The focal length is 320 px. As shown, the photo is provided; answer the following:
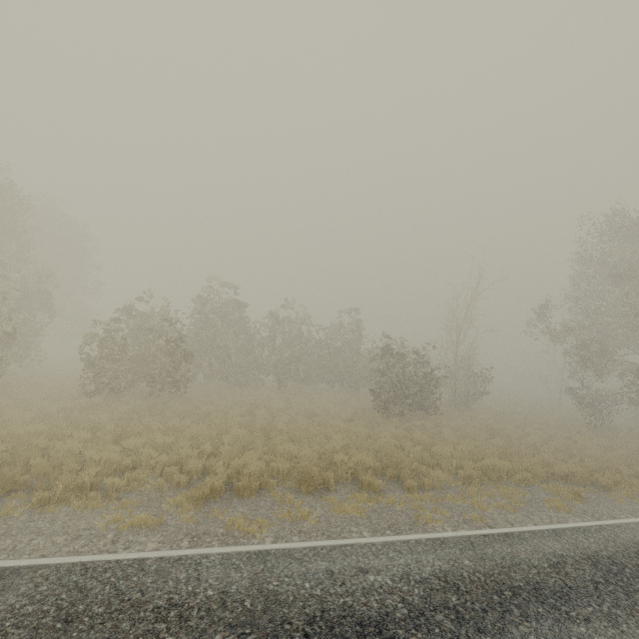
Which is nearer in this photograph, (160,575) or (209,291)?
(160,575)

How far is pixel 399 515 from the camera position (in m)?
7.45

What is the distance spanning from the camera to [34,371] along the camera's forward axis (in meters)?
19.3

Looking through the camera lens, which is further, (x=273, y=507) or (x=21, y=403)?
(x=21, y=403)

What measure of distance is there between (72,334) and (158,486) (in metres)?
34.4

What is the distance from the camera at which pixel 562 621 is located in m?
4.42

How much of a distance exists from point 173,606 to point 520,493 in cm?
959

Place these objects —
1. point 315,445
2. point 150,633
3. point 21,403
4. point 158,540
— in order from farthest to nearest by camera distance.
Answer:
point 21,403 → point 315,445 → point 158,540 → point 150,633

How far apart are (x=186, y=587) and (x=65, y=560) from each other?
6.38 ft

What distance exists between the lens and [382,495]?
8227mm

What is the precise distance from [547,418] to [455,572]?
24783 millimetres

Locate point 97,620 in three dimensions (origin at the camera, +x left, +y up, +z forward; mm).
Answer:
(2590, -3509, 3725)

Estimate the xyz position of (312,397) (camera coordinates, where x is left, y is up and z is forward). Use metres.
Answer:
(0.50, -5.27, 21.47)

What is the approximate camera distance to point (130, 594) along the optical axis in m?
4.16

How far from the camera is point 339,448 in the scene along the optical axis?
1105cm

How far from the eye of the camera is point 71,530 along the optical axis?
5.64 meters

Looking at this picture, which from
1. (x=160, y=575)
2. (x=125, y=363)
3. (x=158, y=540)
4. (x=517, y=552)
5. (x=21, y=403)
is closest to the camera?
(x=160, y=575)

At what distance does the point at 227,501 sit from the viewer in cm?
723

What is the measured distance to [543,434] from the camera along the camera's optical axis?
1853 centimetres

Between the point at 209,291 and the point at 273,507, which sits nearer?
the point at 273,507

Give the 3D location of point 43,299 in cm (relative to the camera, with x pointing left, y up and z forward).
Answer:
(1627, 121, 1883)

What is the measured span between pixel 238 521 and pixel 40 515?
3.65m
